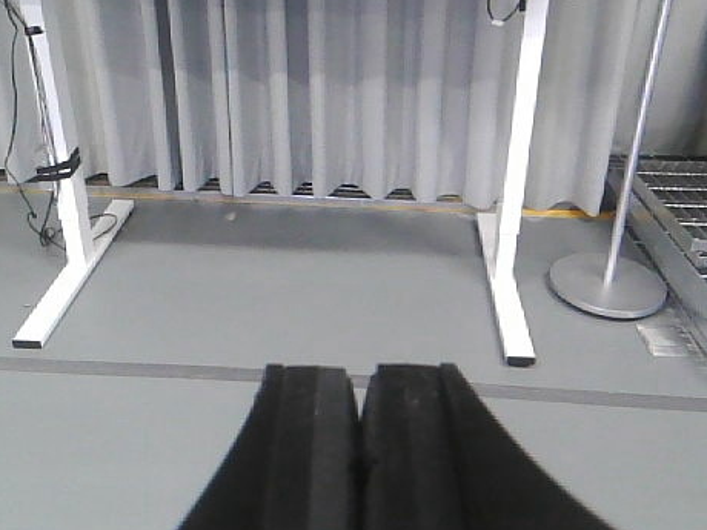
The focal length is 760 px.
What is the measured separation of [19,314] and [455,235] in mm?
1129

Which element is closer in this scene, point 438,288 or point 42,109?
point 42,109

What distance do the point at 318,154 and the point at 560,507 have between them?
2122 millimetres

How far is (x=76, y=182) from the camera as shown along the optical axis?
5.933 ft

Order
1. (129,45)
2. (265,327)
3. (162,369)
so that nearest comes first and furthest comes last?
(162,369) → (265,327) → (129,45)

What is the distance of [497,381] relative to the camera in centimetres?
157.8

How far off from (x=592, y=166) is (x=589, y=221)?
0.169 metres

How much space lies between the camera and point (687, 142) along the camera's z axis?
7.546 feet

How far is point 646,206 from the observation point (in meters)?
1.987

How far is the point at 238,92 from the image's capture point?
6.885 ft

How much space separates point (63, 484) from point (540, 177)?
4.873 feet

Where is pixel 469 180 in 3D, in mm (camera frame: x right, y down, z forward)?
(341, -249, 2212)

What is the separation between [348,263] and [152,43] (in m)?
0.801

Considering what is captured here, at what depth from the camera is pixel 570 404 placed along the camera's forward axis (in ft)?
4.995

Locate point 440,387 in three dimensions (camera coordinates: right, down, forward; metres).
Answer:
(0.012, 0.018, 0.110)

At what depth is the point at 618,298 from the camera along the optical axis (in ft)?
5.988

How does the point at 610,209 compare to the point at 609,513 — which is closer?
the point at 609,513

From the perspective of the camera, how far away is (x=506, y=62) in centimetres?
203.4

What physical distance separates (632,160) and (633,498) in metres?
0.758

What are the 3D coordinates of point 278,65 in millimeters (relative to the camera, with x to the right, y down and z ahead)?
(-204, -549, 2053)

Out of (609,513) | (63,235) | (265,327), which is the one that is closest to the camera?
(609,513)

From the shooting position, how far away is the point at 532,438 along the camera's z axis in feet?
4.701

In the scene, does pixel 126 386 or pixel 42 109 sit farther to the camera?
pixel 42 109
